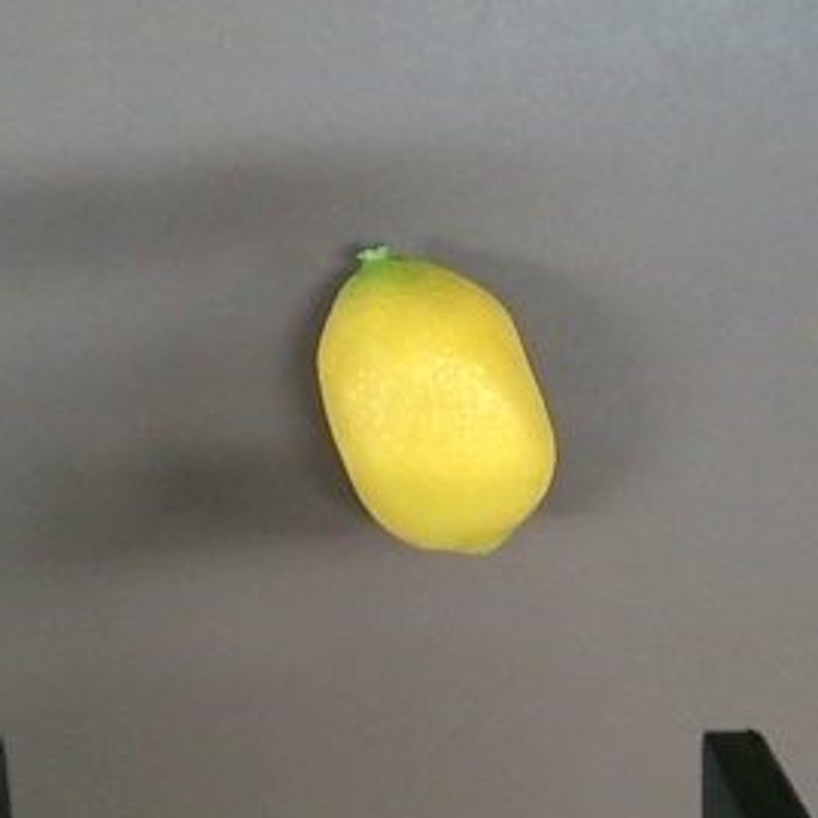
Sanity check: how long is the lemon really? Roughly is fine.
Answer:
10 cm
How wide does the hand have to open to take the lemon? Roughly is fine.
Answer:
6 cm
